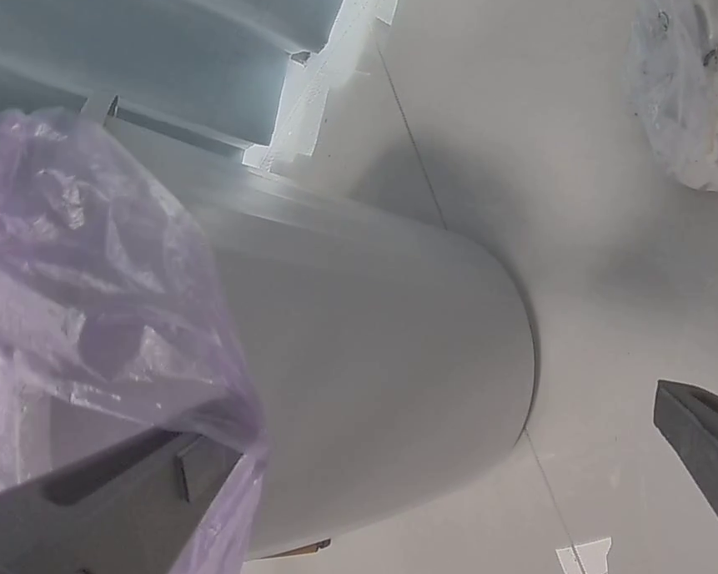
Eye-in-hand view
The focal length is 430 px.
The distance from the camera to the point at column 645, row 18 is 0.150 m.
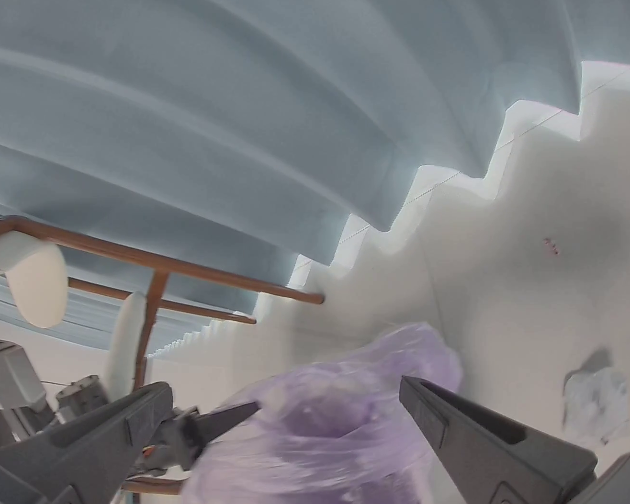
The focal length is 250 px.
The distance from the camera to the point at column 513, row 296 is 0.321 m.
